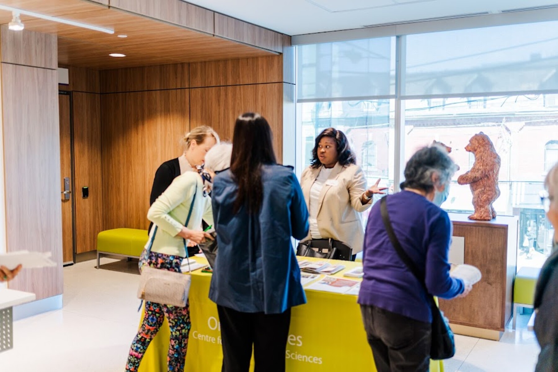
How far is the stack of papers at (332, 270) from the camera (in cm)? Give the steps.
Edges: (319, 272), (345, 266)
Actual span ≈ 16.3 cm
Apparent span = √((345 − 319)² + (272 − 266)²) = 27 px
Focal length ≈ 530 px
Depth = focal length × actual span ÷ apparent span = 530 × 16.3 ÷ 27 = 320.0 cm
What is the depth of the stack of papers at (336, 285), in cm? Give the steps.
Edges: (306, 288), (359, 282)
Actual span ≈ 31.1 cm
Apparent span = √((359 − 306)² + (288 − 282)²) = 53 px
Depth = focal length × actual span ÷ apparent span = 530 × 31.1 ÷ 53 = 311.0 cm
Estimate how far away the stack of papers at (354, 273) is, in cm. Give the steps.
Edges: (343, 273), (363, 273)
Actual span ≈ 12.3 cm
Apparent span = 363 − 343 = 20 px
Depth = focal length × actual span ÷ apparent span = 530 × 12.3 ÷ 20 = 325.9 cm
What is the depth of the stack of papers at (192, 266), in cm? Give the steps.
Edges: (180, 268), (207, 263)
Actual span ≈ 17.7 cm
Apparent span = √((207 − 180)² + (268 − 263)²) = 27 px
Depth = focal length × actual span ÷ apparent span = 530 × 17.7 ÷ 27 = 347.4 cm
